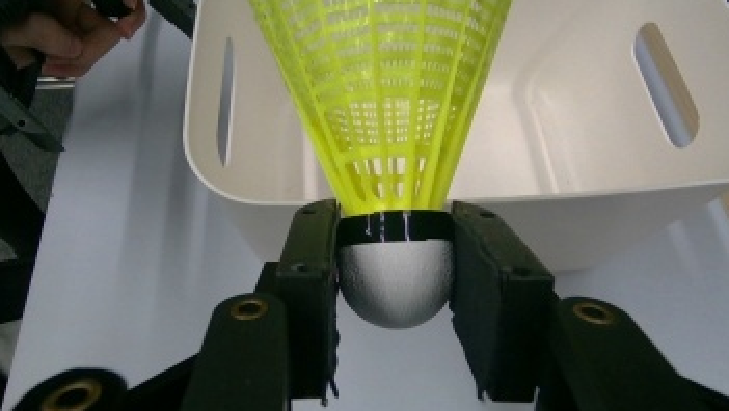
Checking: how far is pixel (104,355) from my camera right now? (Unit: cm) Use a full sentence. Seen from the camera, pixel (104,355) lies at a depth of 28.5 centimeters.
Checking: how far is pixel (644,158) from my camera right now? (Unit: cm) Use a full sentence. Seen from the camera, pixel (644,158) lies at a depth of 28.1 centimeters.
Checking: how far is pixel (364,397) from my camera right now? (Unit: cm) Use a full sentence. Seen from the camera, pixel (364,397) lies at a depth of 28.2 centimeters.
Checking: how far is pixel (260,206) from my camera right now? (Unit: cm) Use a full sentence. Seen from the camera, pixel (260,206) lies at a depth of 17.4 centimeters.
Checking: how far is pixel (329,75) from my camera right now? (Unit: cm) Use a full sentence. Seen from the camera, pixel (329,75) lies at a depth of 9.1 centimeters.
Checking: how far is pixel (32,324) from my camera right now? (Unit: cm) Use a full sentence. Seen from the camera, pixel (32,324) lies at a depth of 29.0 centimeters.
